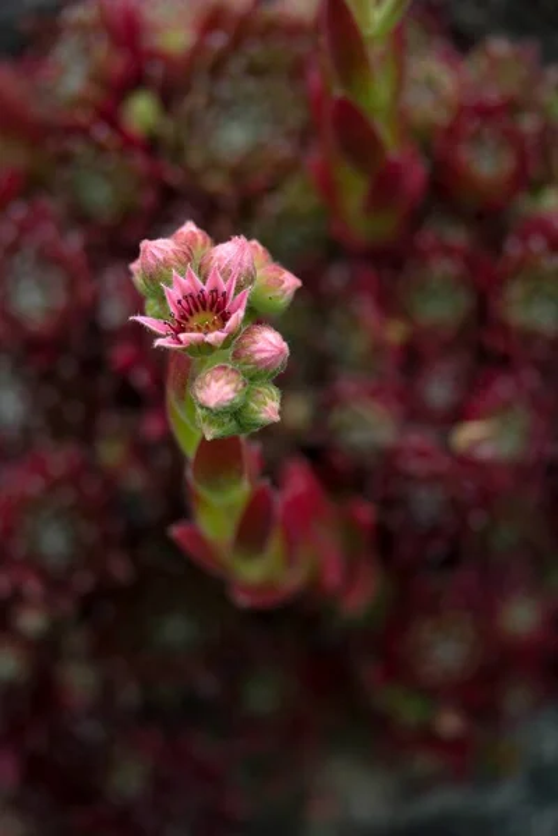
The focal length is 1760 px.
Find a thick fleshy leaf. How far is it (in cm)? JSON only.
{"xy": [300, 502], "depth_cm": 39.8}
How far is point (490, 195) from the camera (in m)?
0.42
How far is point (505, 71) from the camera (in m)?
0.44
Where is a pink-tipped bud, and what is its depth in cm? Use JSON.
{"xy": [158, 265], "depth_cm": 29.2}
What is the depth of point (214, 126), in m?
0.42
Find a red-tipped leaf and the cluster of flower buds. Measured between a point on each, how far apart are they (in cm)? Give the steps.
Red-tipped leaf: at (356, 137), depth ≈ 39.0 cm
Cluster of flower buds: at (218, 325), depth ≈ 29.1 cm
Offset across the image ≈ 5.4 cm
Depth offset = 39.0 - 29.1 = 9.9 cm
Distance = sqrt(offset across the image^2 + depth offset^2) = sqrt(5.4^2 + 9.9^2) = 11.3 cm
